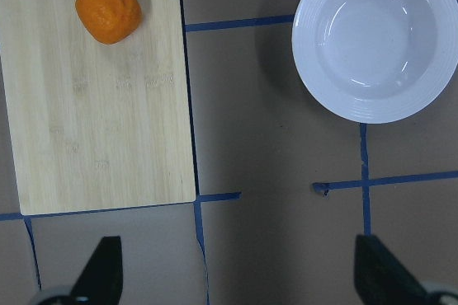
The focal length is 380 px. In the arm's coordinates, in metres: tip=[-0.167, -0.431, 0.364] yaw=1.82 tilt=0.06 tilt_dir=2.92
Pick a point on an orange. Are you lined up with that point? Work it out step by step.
Orange: at (107, 10)
Spot straight below the gripper: (209, 133)
Error right in the image: about -0.113 m
Error up in the image: about 0.154 m
Image right, in the arm's axes = (cos(yaw), sin(yaw)) = (cos(1.82), sin(1.82)) = (-0.247, 0.969)
Image up, in the arm's axes = (-sin(yaw), cos(yaw)) = (-0.969, -0.247)
Move = error right * image right + error up * image up = -0.113 * (-0.247, 0.969) + 0.154 * (-0.969, -0.247) = (-0.121, -0.148) m
Goal = tip + move = (-0.167, -0.431) + (-0.121, -0.148) = (-0.288, -0.579) m
Distance to move = sqrt((-0.121)^2 + (-0.148)^2) = 0.191 m
Lined up (within 0.02 m)? 0.191 >= 0.02, so no
